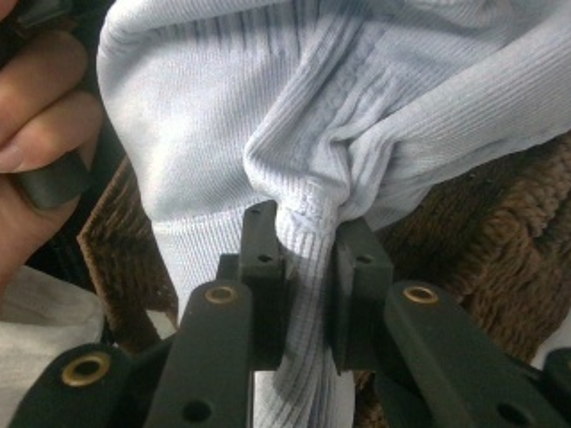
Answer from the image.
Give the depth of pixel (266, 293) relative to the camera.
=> 78 millimeters
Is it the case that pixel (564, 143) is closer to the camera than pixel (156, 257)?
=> Yes
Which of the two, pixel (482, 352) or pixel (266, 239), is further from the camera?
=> Pixel (266, 239)
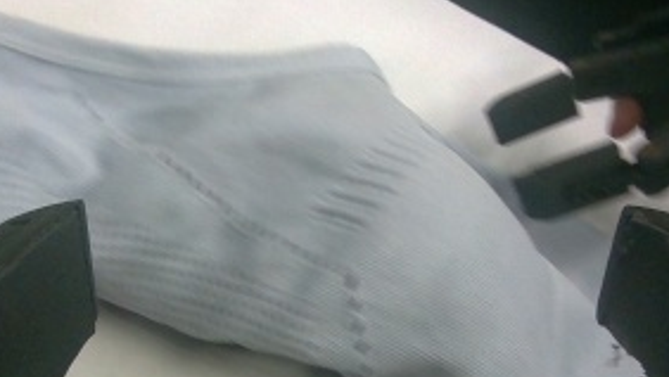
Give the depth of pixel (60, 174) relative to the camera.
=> 173 millimeters
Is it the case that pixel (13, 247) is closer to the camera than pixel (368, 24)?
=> Yes
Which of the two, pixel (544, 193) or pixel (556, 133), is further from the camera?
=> Pixel (556, 133)
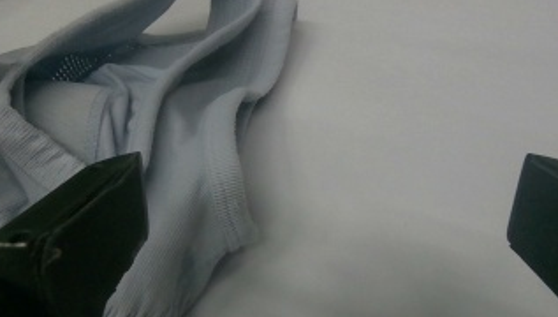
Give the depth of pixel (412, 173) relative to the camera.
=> 192 millimeters
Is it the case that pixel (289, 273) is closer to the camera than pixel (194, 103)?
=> Yes
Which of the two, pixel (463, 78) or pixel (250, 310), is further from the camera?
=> Pixel (463, 78)
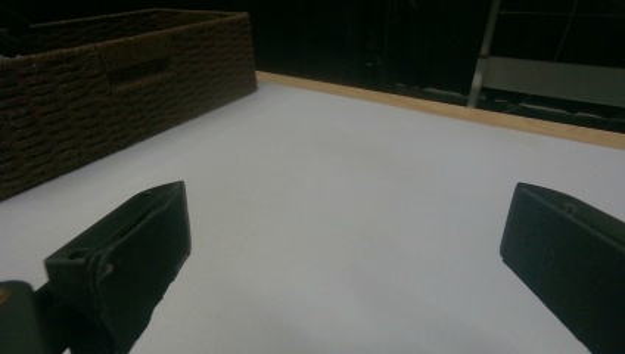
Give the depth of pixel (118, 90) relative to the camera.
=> 367 millimeters
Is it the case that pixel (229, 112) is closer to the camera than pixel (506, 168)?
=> No
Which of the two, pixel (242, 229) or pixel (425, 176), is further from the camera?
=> Pixel (425, 176)
